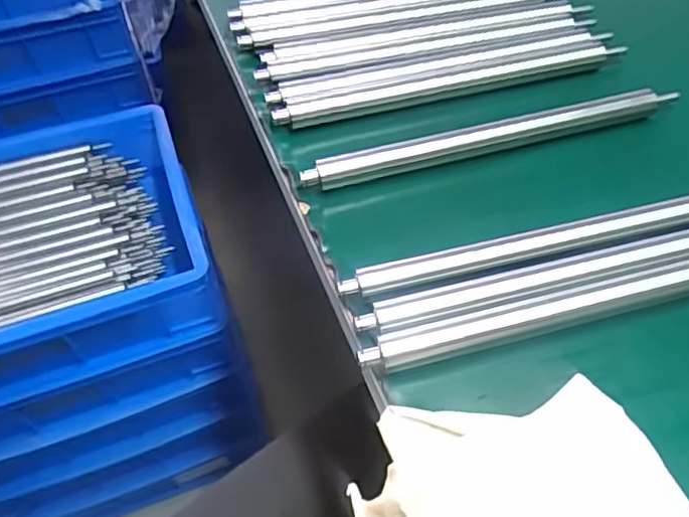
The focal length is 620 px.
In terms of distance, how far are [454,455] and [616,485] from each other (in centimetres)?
6.9

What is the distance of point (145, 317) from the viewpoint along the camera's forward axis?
2.297 feet

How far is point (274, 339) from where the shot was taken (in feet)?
4.171

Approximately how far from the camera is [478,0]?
1.654 ft

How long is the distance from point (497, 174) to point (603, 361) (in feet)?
0.513

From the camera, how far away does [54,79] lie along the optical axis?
101.1 centimetres

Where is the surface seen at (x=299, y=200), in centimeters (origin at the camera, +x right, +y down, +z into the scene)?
(-2.8, -3.6, 39.2)

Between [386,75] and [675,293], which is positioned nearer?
[675,293]

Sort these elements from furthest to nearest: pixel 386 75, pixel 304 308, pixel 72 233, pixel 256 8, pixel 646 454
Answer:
pixel 304 308
pixel 72 233
pixel 256 8
pixel 386 75
pixel 646 454

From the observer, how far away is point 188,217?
695mm

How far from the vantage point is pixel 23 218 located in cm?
74.1

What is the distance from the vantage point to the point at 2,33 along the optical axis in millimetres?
933

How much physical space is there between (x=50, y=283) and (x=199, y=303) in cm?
15.5

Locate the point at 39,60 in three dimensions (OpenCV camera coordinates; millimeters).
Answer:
(-465, -303, 984)

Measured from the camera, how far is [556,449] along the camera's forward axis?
0.258 m

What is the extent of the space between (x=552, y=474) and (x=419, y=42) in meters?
0.336

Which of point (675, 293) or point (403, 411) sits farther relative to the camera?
point (675, 293)

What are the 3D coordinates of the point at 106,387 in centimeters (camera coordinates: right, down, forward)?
(-28.5, 15.5, 76.7)

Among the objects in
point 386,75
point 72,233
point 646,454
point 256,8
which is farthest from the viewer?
point 72,233

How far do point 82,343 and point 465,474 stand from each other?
0.533 m

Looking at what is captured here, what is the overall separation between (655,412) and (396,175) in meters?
0.205

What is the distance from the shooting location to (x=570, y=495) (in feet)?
0.822

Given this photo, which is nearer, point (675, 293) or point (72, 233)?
point (675, 293)
